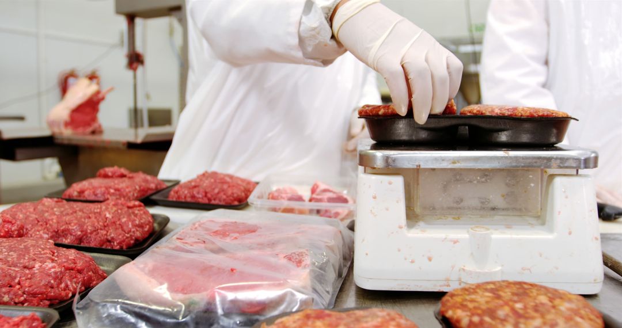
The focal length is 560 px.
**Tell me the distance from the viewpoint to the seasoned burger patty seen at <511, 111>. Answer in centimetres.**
around 64.2 centimetres

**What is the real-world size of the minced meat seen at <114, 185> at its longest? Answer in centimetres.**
around 19.4 centimetres

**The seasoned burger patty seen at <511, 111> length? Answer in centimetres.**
around 12.4 centimetres

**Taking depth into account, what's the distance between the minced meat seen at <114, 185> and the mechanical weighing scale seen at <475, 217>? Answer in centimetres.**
around 71.2 centimetres

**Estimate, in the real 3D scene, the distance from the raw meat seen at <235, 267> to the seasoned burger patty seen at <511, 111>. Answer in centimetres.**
around 35.5 centimetres

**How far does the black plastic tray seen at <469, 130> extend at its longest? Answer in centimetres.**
around 22.7 centimetres

